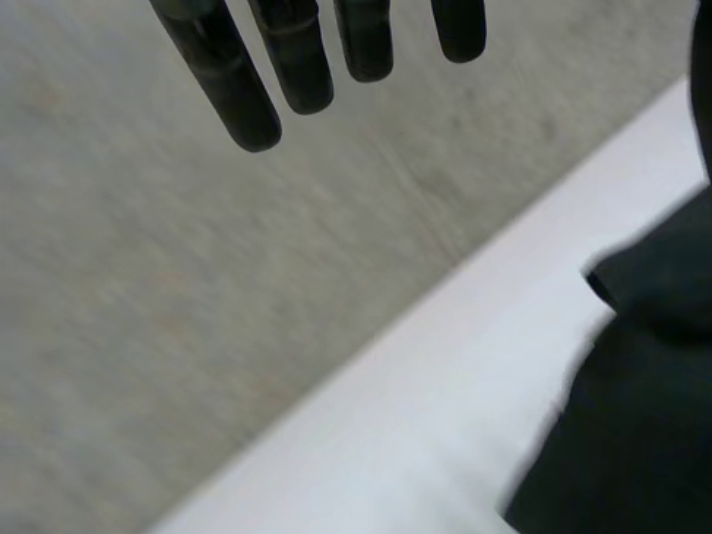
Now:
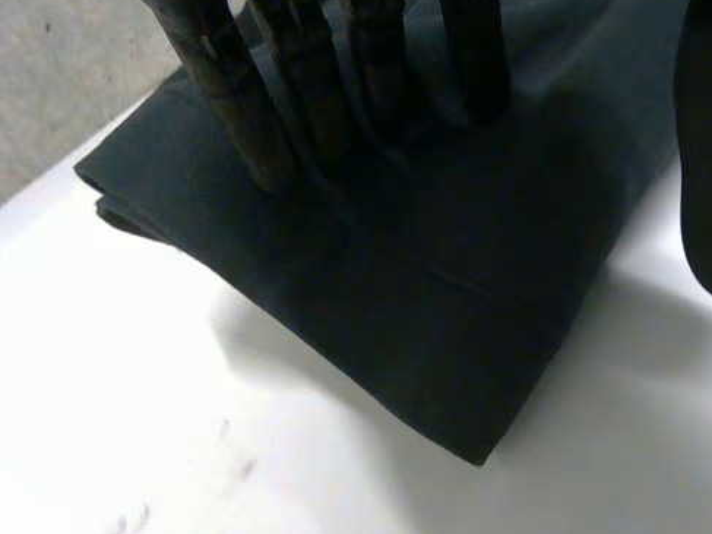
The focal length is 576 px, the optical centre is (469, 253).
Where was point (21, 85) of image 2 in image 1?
[253, 361]
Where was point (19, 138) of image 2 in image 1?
[244, 408]
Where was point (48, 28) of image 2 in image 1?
[281, 311]
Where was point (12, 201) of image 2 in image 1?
[232, 470]
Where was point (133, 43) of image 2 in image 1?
[345, 316]
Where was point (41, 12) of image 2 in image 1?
[278, 298]
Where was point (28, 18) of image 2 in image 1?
[268, 304]
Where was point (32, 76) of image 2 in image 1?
[263, 353]
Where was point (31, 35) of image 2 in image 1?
[267, 318]
